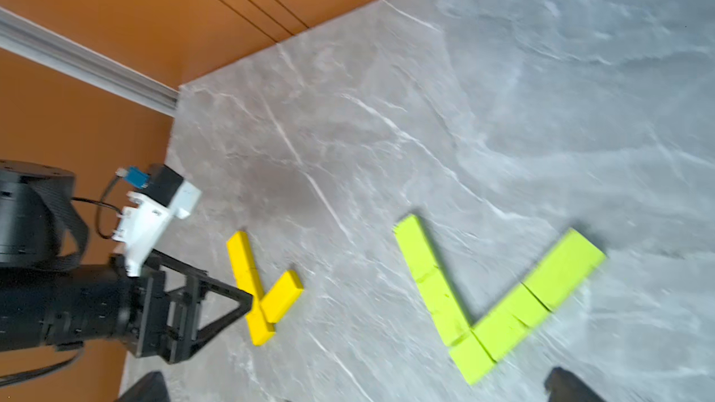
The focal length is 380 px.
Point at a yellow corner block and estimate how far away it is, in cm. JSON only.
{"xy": [281, 297], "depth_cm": 49.3}
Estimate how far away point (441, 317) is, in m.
0.363
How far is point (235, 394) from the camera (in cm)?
51.5
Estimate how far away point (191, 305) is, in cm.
32.7
